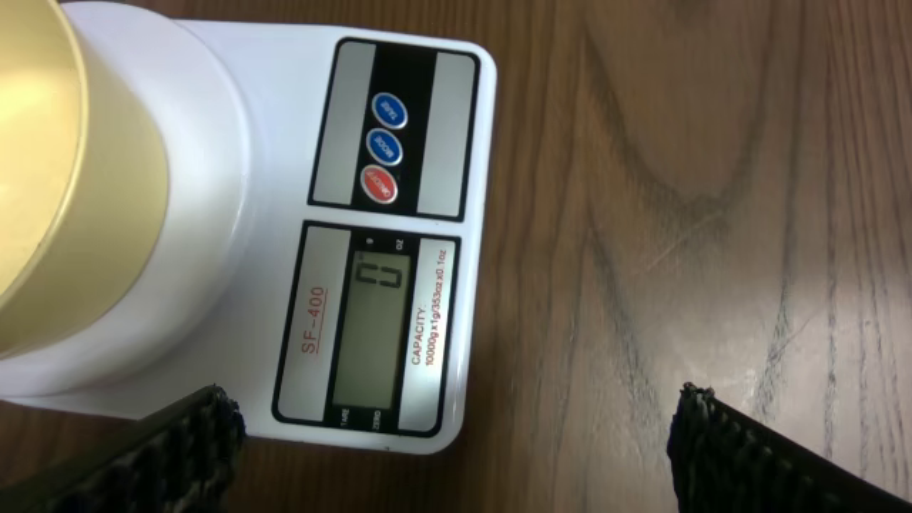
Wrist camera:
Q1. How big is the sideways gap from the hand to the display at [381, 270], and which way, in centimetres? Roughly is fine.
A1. For the display at [381, 270]: 3 centimetres to the left.

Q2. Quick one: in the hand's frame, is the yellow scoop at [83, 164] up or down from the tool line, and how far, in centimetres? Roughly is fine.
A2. The TCP, moving up or down in the tool frame to center on the yellow scoop at [83, 164], needs to go 5 centimetres up.

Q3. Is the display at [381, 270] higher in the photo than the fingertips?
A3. Yes.

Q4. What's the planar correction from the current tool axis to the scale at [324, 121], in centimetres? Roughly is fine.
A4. The alignment correction needed for the scale at [324, 121] in the tool frame is 5 centimetres to the left and 4 centimetres up.

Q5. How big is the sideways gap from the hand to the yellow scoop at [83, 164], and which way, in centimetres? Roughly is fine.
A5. For the yellow scoop at [83, 164]: 9 centimetres to the left.

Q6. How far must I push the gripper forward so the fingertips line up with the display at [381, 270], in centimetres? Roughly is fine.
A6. Close to 7 centimetres.

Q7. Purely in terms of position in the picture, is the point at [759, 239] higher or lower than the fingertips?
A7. In the picture, the point at [759, 239] appears higher than the fingertips.

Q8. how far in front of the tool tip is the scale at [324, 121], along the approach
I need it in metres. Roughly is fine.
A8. Still 0.10 metres.

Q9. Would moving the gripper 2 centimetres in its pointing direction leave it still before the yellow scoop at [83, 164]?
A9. yes

